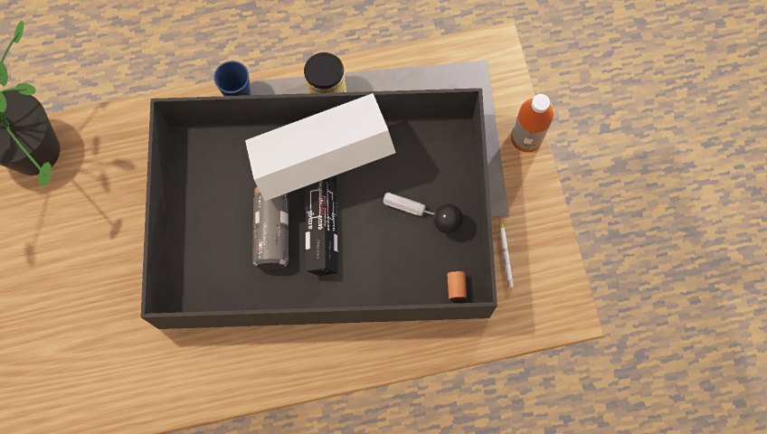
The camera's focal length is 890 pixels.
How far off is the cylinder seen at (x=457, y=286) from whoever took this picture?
roughly 160 cm
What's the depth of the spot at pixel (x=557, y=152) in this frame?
roughly 271 cm
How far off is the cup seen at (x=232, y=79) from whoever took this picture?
roughly 172 cm
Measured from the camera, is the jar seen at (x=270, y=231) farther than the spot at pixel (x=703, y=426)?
no
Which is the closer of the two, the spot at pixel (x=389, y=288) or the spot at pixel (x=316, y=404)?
the spot at pixel (x=389, y=288)
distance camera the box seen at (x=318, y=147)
roughly 155 cm
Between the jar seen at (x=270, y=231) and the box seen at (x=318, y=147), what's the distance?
roughly 18 cm
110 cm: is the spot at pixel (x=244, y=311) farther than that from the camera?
yes
